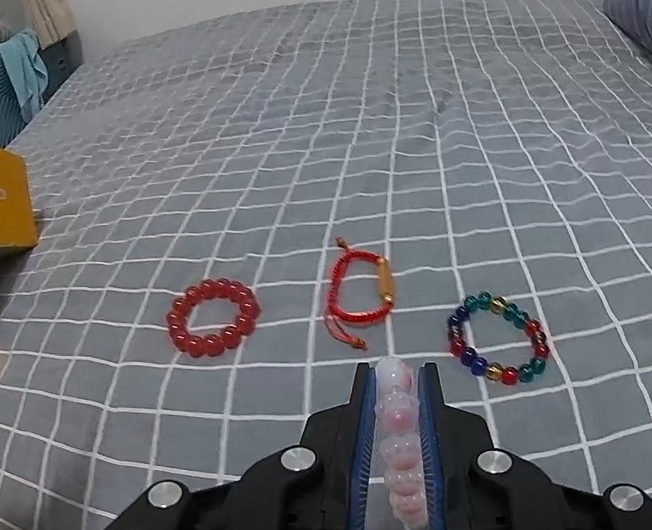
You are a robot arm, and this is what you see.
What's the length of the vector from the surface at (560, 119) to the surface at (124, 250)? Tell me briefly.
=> As the crow flies, the surface at (560, 119) to the surface at (124, 250) is 0.534 m.
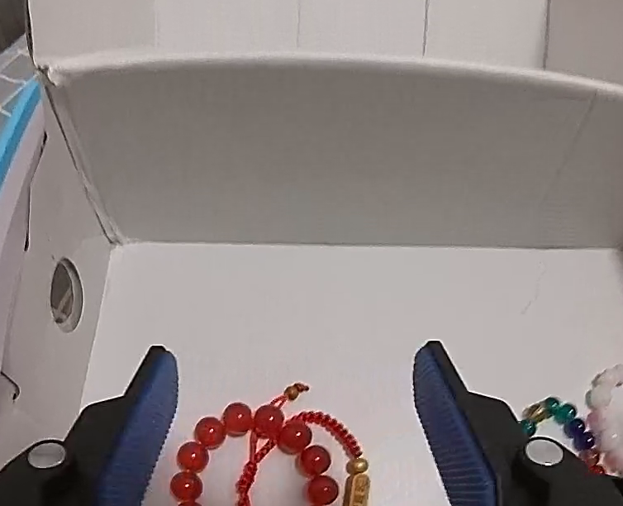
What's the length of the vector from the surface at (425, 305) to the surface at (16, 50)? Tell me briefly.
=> As the crow flies, the surface at (425, 305) to the surface at (16, 50) is 0.419 m.
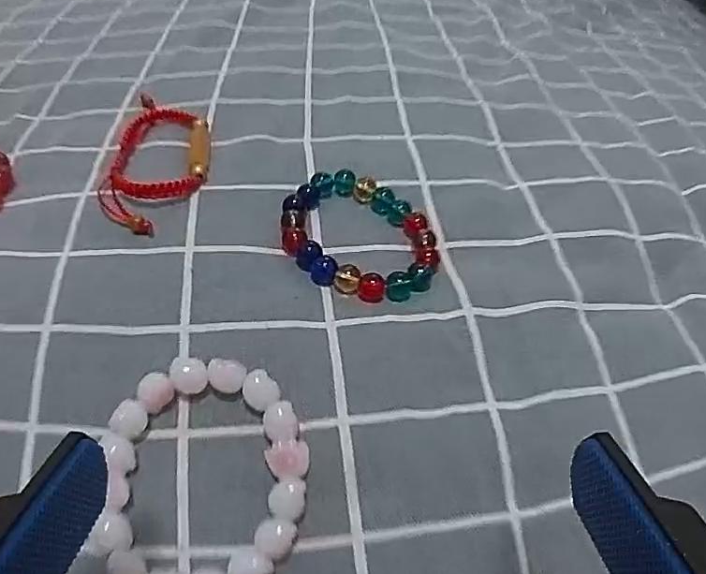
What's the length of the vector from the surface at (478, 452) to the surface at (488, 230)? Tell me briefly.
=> As the crow flies, the surface at (478, 452) to the surface at (488, 230) is 0.102 m.
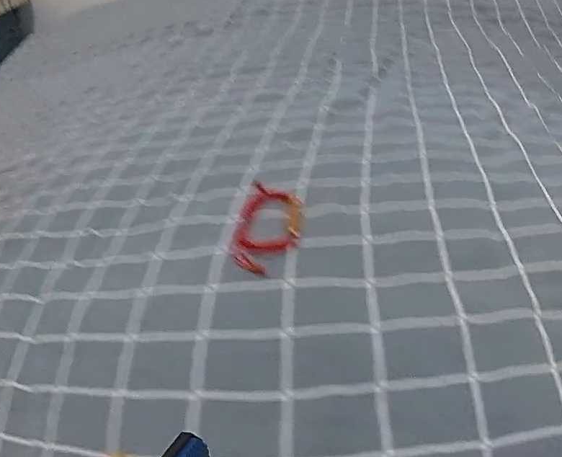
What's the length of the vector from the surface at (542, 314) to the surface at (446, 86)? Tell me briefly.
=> As the crow flies, the surface at (542, 314) to the surface at (446, 86) is 0.380 m.
